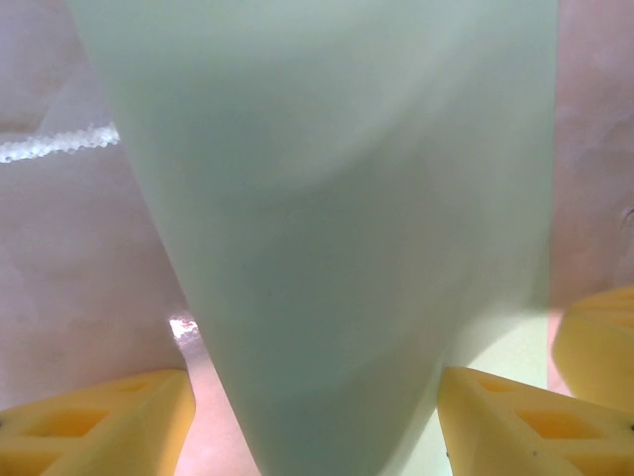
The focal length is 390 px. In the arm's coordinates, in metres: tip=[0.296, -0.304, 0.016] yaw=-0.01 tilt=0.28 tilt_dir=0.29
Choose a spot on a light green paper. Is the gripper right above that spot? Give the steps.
Light green paper: at (342, 159)
Going straight down, the gripper lands at: (312, 380)
Error right in the image ≈ 0.005 m
Error up in the image ≈ 0.054 m
Image right, in the arm's axes = (cos(yaw), sin(yaw)) = (cos(-0.01), sin(-0.01)) = (1.000, -0.010)
Image up, in the arm's axes = (-sin(yaw), cos(yaw)) = (0.010, 1.000)
Move = error right × image right + error up × image up = 0.005 × (1.000, -0.010) + 0.054 × (0.010, 1.000) = (0.006, 0.054) m
New position = tip + move = (0.296, -0.304) + (0.006, 0.054) = (0.302, -0.250) m
Distance to move = √(0.006² + 0.054²) = 0.054 m
Lined up (within 0.02 m)? 0.054 ≥ 0.02, so no
